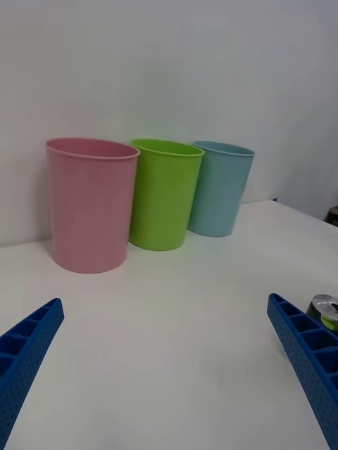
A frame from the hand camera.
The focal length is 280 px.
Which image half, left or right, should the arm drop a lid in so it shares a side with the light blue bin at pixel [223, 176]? Right
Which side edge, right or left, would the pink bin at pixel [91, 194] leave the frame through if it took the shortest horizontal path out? Left
